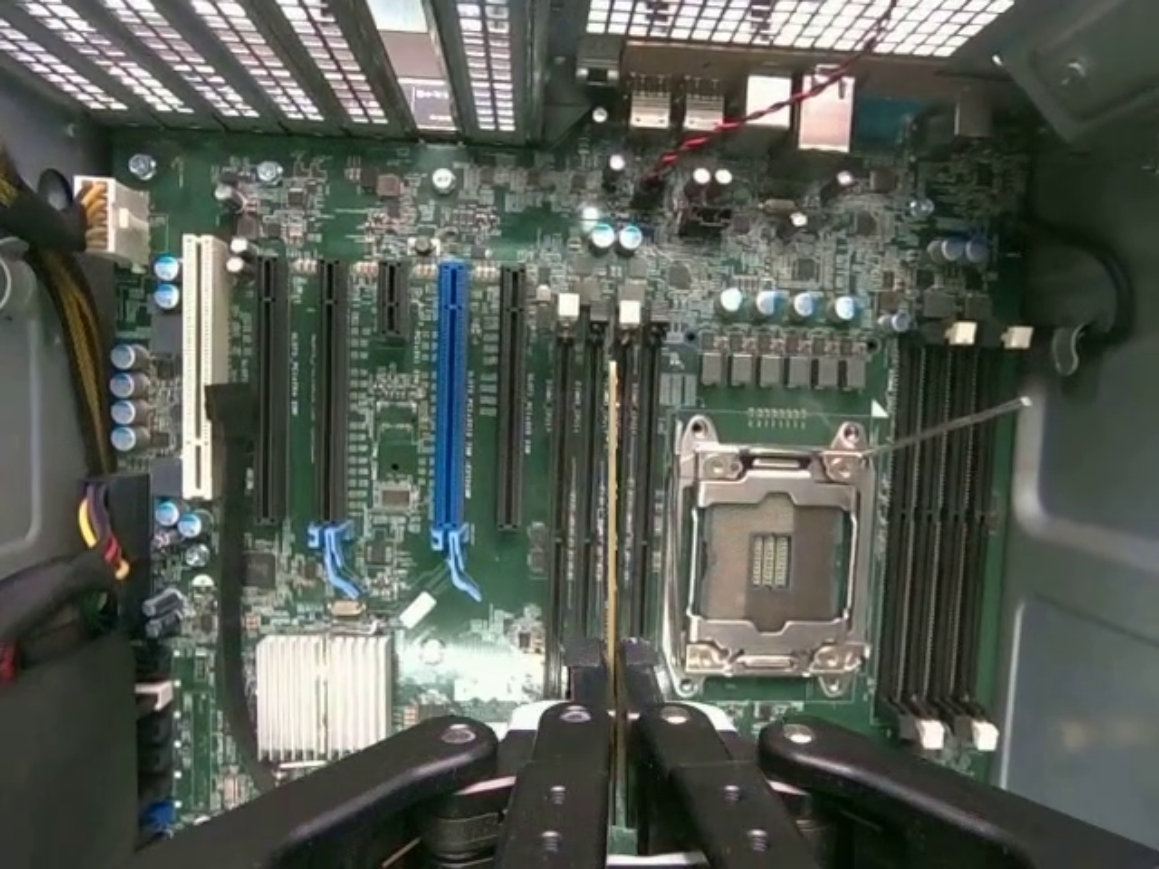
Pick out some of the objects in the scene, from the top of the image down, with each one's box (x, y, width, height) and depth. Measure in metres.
1. green motherboard: [116, 109, 909, 713]; 0.244 m
2. black cable: [1030, 217, 107, 129]; 0.218 m
3. white expansion slot: [181, 235, 49, 265]; 0.228 m
4. black memory slot: [254, 255, 36, 268]; 0.235 m
5. black expansion slot: [313, 261, 37, 260]; 0.238 m
6. black expansion slot: [377, 261, 34, 83]; 0.238 m
7. blue expansion slot: [431, 263, 51, 338]; 0.240 m
8. black memory slot: [496, 266, 31, 264]; 0.243 m
9. black memory slot: [572, 306, 36, 329]; 0.249 m
10. black memory slot: [627, 310, 39, 327]; 0.255 m
11. black memory slot: [543, 324, 33, 375]; 0.251 m
12. black memory slot: [876, 342, 48, 377]; 0.262 m
13. black memory slot: [905, 348, 46, 371]; 0.261 m
14. black memory slot: [954, 349, 57, 366]; 0.260 m
15. black memory slot: [929, 351, 51, 375]; 0.262 m
16. black cable: [205, 384, 72, 407]; 0.225 m
17. silver CPU socket: [661, 416, 215, 281]; 0.259 m
18. black cable: [0, 547, 116, 98]; 0.182 m
19. silver heatsink: [255, 634, 138, 128]; 0.247 m

